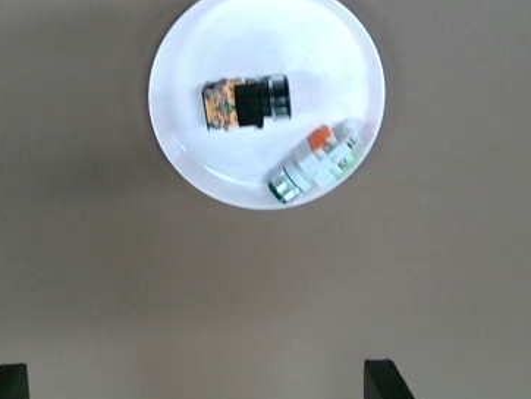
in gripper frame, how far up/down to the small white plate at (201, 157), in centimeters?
Up: 2.9 cm
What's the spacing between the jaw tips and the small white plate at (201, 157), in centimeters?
32.0 cm
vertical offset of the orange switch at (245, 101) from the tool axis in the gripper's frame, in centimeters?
Up: 7.6 cm
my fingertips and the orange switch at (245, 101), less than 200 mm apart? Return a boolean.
False
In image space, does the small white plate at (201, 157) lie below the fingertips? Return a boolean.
False
